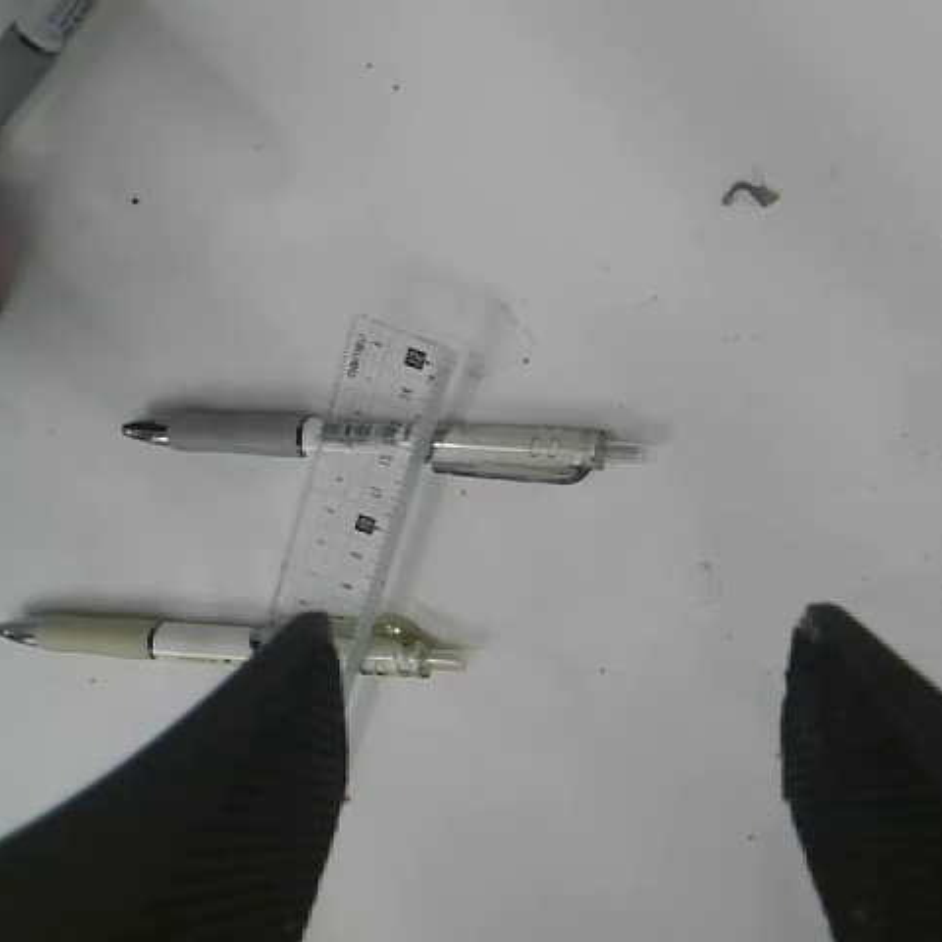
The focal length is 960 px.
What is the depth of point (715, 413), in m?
0.257
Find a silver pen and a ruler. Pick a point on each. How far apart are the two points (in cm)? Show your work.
Silver pen: pixel (505, 452), depth ≈ 26.0 cm
Ruler: pixel (395, 373), depth ≈ 26.8 cm
Offset across the image ≈ 3.8 cm
Depth offset = 26.8 − 26.0 = 0.8 cm
Total distance = √(offset across the image² + depth offset²) = √(3.8² + 0.8²) = 3.9 cm
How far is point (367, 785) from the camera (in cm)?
30.5
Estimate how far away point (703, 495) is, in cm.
26.3
